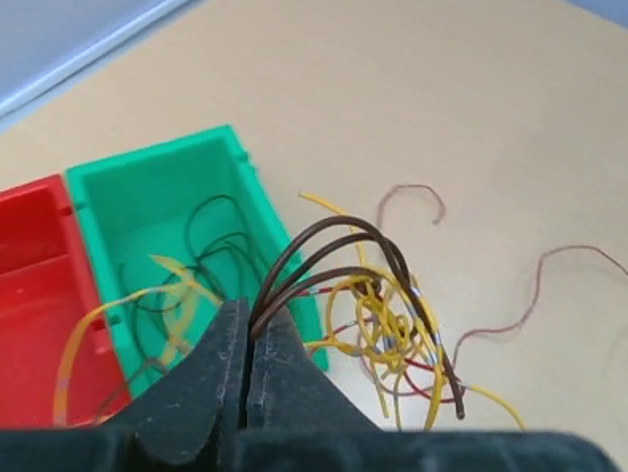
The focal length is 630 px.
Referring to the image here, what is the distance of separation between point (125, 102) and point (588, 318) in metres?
0.425

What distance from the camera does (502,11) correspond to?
26.13 inches

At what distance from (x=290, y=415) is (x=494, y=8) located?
0.667m

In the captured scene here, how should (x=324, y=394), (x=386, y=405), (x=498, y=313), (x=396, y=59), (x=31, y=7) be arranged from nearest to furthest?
(x=324, y=394), (x=386, y=405), (x=498, y=313), (x=31, y=7), (x=396, y=59)

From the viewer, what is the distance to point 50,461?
0.107 feet

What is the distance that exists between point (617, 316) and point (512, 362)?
92 millimetres

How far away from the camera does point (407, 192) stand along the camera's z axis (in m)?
0.518

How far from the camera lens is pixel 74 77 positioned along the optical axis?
0.593 m

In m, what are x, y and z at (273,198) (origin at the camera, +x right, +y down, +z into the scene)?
(-0.034, -0.030, 0.507)

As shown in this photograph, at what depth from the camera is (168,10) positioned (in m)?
0.644

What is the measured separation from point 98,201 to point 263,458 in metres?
0.423

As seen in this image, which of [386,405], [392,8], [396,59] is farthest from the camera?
[392,8]

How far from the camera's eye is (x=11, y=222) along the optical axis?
1.346 ft

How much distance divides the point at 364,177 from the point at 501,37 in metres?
0.240

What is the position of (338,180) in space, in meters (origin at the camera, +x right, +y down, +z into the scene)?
(0.020, -0.045, 0.521)

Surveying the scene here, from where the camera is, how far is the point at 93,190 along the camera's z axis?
420 mm

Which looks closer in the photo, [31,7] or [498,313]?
[498,313]

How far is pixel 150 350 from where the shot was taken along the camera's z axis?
1.380ft

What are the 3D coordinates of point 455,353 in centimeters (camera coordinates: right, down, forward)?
(9.8, 8.2, 43.8)

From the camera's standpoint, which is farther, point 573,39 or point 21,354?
point 573,39

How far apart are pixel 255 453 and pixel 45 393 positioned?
414 millimetres

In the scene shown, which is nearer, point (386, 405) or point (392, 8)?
point (386, 405)

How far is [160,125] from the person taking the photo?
548 millimetres
